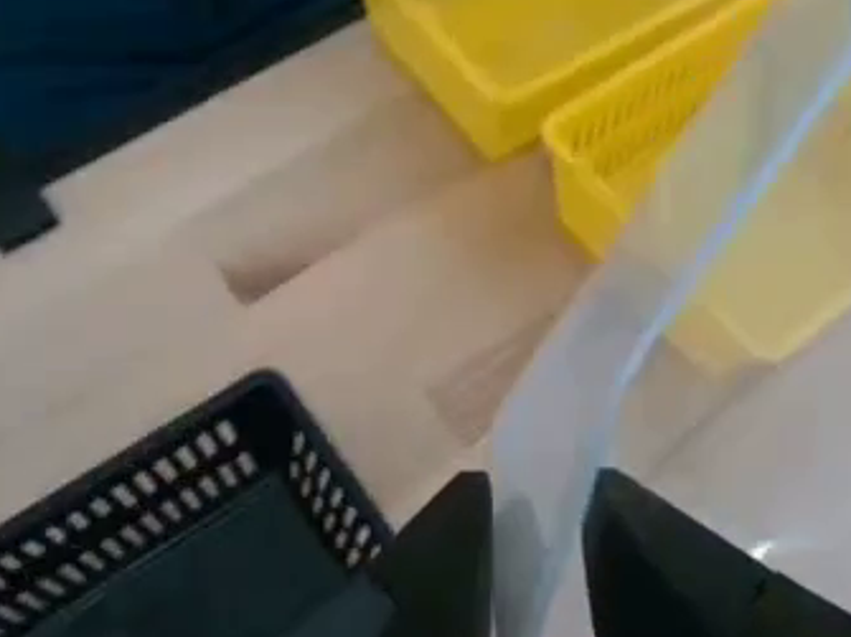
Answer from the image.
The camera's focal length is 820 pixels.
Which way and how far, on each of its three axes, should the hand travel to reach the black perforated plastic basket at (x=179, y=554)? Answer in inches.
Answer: left: 4.0 / down: 3.9 / forward: 5.3
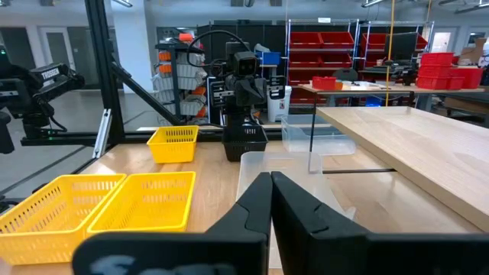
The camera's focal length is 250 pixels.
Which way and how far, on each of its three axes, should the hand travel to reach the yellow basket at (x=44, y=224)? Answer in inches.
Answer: left: 12.0 / down: 7.4 / forward: 7.7
